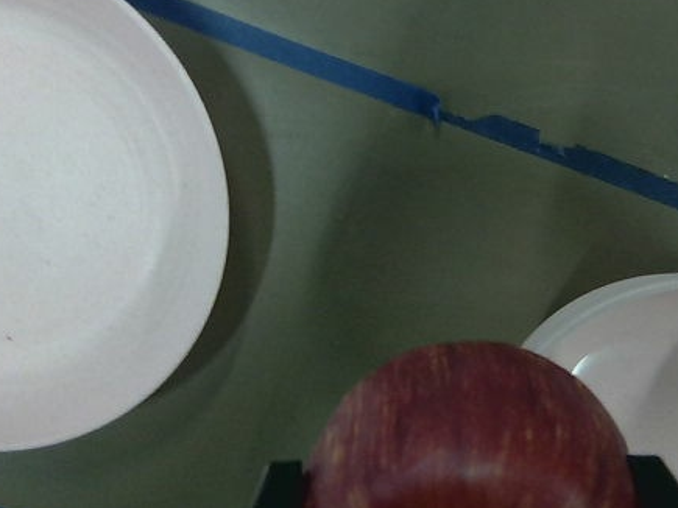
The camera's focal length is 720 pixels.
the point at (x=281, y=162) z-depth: 29.8 centimetres
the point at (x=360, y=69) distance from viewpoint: 28.6 centimetres
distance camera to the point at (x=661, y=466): 14.1 centimetres
